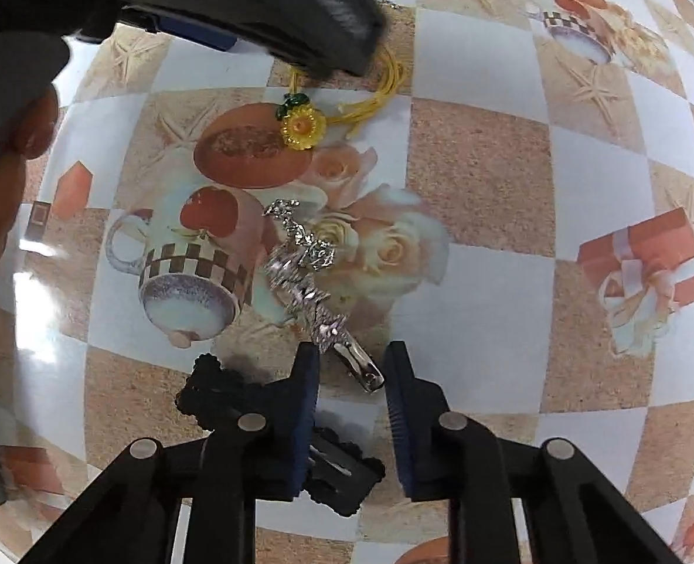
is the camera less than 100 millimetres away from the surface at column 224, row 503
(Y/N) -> Y.
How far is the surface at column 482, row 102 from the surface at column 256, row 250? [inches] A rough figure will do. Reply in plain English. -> The segment joining the surface at column 482, row 102 and the surface at column 256, row 250 has a length of 5 inches.
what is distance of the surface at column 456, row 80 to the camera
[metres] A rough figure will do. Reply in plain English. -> The distance from the camera to the surface at column 456, row 80 is 0.14 metres.
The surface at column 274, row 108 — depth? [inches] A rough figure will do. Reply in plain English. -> The camera sees the surface at column 274, row 108 at a depth of 6 inches.
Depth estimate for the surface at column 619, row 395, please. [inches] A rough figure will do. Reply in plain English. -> The surface at column 619, row 395 lies at roughly 5 inches from the camera.
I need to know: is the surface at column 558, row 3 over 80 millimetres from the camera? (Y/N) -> Y.
